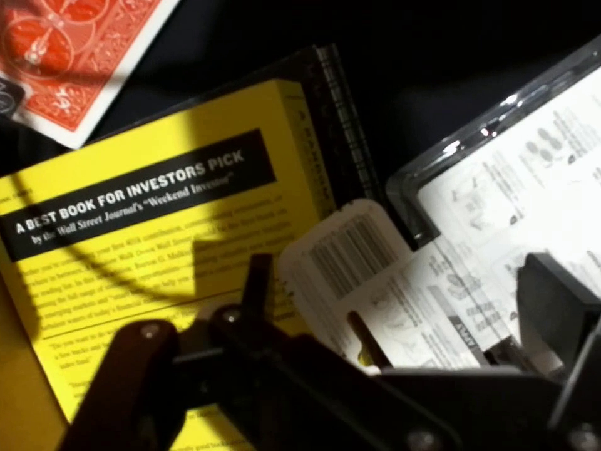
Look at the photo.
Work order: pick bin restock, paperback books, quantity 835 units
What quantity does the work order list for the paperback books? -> 835 units
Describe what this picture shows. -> A dark gripper is held over a cluttered bin containing a book, a card pack and a plastic package with a printed white backing.
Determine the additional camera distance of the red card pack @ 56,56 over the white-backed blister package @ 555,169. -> Approx. 29 mm
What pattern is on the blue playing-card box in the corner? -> It's red and white, not blue.
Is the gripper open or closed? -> The gripper is open, with its fingers spread apart.
